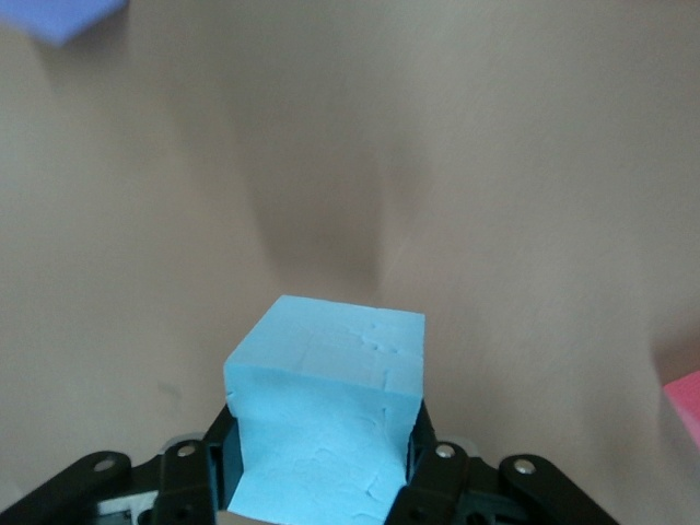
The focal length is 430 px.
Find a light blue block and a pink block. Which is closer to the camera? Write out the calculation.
Light blue block: at (324, 377), depth ≈ 12.3 cm
Pink block: at (681, 391), depth ≈ 24.4 cm
Comparison: 12.3 < 24.4
Closer: light blue block
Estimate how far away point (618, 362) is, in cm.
25.6
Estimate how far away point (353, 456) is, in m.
0.13
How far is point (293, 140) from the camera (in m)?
0.26
